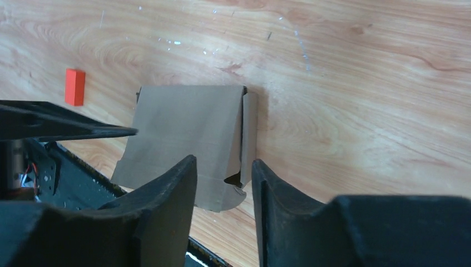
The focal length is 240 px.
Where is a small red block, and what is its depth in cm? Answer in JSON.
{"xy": [74, 75], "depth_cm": 33.4}
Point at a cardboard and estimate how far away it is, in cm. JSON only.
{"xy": [193, 119], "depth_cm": 21.8}
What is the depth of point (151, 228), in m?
0.07
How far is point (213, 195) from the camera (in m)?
0.19
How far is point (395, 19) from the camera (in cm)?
17.1
